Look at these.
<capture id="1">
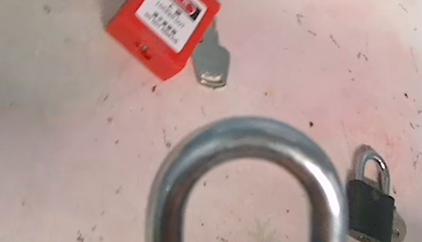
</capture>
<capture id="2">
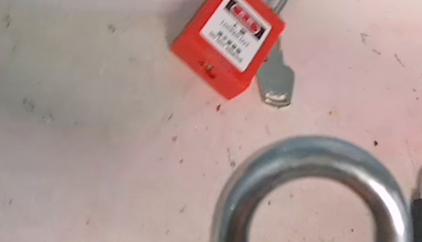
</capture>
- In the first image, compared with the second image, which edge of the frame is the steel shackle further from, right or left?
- right
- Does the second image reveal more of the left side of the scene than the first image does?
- yes
